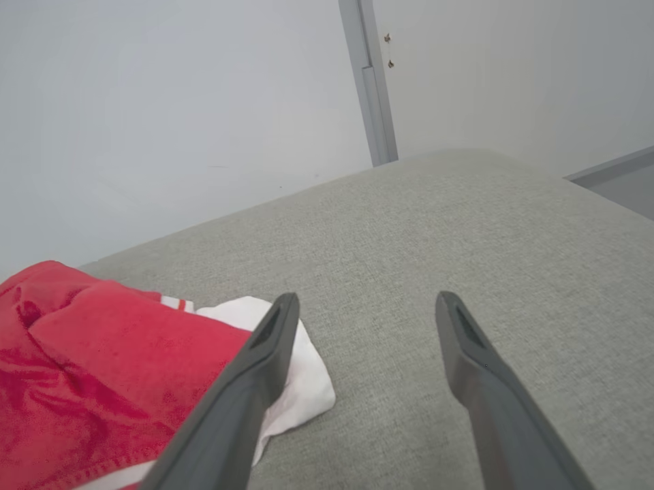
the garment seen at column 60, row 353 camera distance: 6.1 in
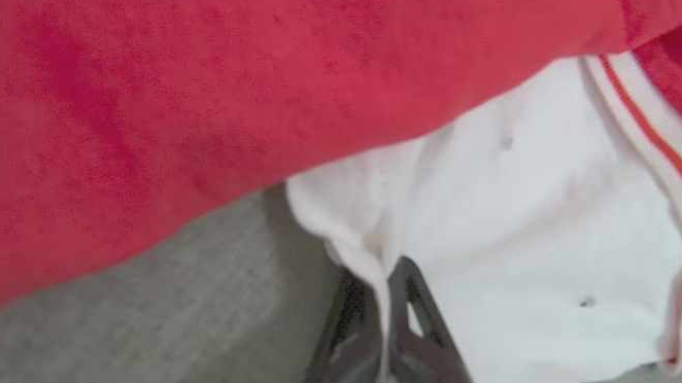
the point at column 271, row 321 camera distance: 3.6 in
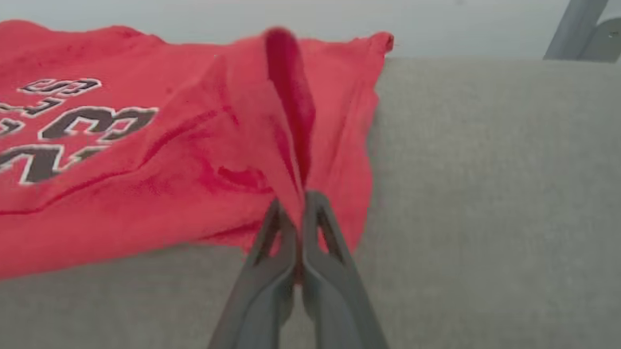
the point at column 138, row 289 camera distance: 8.2 in
